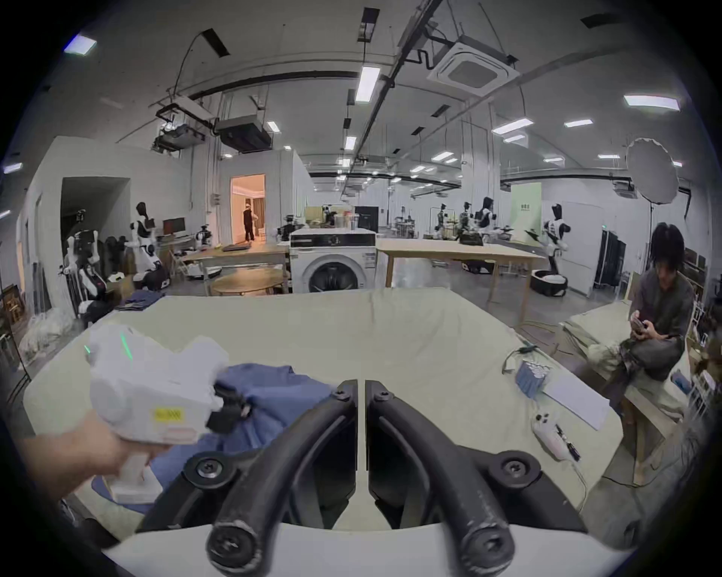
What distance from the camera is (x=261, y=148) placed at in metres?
4.76

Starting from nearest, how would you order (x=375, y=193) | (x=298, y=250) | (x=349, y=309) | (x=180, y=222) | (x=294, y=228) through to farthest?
1. (x=349, y=309)
2. (x=298, y=250)
3. (x=294, y=228)
4. (x=180, y=222)
5. (x=375, y=193)

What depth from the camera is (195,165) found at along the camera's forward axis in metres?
4.04

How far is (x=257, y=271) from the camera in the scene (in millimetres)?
2040

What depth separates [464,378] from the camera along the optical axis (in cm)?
47.5

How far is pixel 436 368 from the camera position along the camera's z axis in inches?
20.43

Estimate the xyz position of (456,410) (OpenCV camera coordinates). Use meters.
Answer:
(0.204, 0.261, 0.380)

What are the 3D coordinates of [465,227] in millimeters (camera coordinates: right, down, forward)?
(2647, -1553, 4864)

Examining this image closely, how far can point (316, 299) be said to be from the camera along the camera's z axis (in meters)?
0.99

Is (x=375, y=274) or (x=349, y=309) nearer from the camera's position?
(x=349, y=309)

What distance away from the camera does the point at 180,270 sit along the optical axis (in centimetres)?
343.3

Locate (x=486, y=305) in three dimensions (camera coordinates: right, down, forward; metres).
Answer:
(1.564, 0.205, 2.375)

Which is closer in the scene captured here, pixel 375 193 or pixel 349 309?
pixel 349 309

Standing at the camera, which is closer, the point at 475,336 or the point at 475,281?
the point at 475,336

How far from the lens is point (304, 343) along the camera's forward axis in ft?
2.06

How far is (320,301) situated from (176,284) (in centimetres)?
368.7

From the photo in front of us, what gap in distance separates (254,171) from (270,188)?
0.72 meters

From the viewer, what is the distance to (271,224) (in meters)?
5.69

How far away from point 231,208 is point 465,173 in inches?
283.12

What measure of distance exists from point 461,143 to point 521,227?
411.9 cm

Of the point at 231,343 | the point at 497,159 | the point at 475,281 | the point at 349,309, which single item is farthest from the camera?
the point at 497,159

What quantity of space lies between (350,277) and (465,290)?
2.21m
